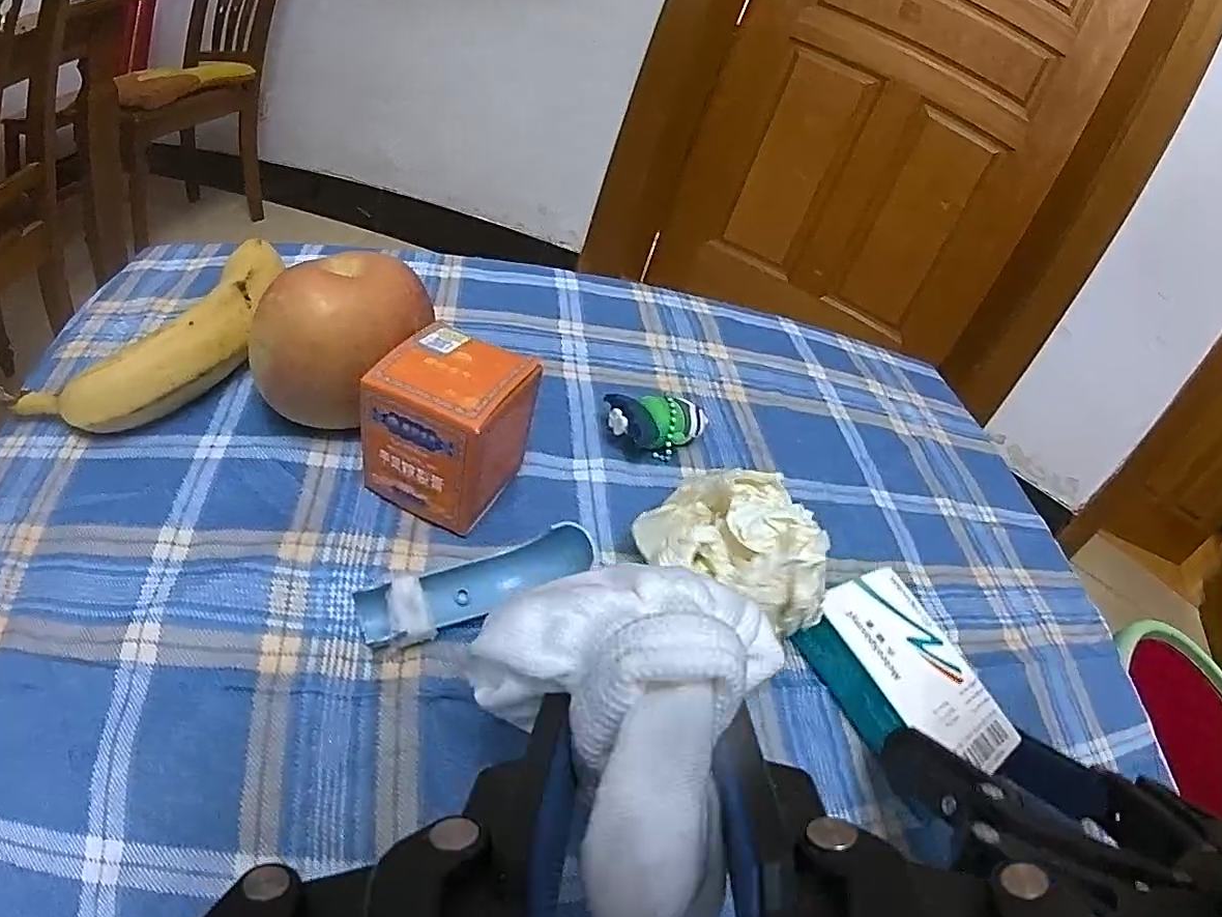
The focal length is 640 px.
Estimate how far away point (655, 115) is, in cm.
104.8
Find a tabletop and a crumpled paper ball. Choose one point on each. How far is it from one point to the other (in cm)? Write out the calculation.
Tabletop: pixel (143, 695), depth ≈ 13.4 cm
Crumpled paper ball: pixel (744, 545), depth ≈ 18.8 cm
Offset in the image plane ≈ 17.7 cm
Depth offset = 18.8 - 13.4 = 5.4 cm
Distance = √(offset in the image plane² + depth offset²) = √(17.7² + 5.4²) = 18.5 cm
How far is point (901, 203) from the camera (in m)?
1.204
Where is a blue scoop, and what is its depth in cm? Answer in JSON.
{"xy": [474, 583], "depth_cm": 19.2}
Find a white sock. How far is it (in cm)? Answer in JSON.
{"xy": [650, 695], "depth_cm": 10.9}
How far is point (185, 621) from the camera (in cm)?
15.3
